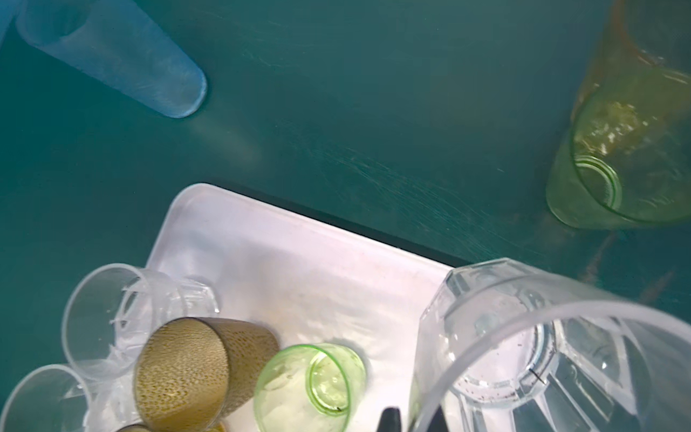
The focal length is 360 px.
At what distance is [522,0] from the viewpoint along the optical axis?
35.8 centimetres

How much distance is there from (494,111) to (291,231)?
233 mm

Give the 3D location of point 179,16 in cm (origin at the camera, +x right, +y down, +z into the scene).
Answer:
(-20.4, -23.6, 49.6)

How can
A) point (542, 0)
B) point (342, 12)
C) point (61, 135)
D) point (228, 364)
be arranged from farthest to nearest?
point (61, 135) > point (342, 12) > point (542, 0) > point (228, 364)

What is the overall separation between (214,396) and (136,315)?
0.420 ft

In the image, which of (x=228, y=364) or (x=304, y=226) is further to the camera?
(x=304, y=226)

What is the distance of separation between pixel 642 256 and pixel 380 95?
285 millimetres

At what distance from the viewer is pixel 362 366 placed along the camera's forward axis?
12.92 inches

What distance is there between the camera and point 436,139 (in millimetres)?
356

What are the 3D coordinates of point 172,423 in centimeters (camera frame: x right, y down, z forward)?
(-11.7, 13.5, 27.4)

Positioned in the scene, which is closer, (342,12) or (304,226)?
(304,226)

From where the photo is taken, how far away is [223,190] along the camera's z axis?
0.41 m

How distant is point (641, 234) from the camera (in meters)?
0.28

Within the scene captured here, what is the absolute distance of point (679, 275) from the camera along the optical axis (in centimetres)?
26.5

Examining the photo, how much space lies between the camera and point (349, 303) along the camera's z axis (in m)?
0.35

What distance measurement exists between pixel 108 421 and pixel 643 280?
45.0cm

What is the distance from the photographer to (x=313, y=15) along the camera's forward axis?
0.43 metres
